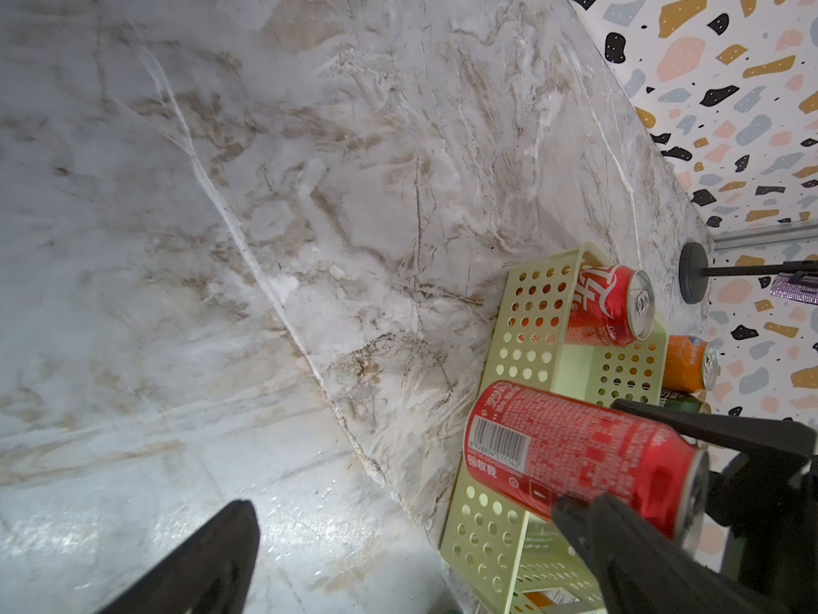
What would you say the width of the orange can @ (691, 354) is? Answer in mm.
62 millimeters
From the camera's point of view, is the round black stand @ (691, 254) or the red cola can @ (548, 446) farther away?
the round black stand
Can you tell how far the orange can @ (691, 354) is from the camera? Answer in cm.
39.1 centimeters
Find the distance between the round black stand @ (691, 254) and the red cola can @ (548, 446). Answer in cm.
67.0 centimeters
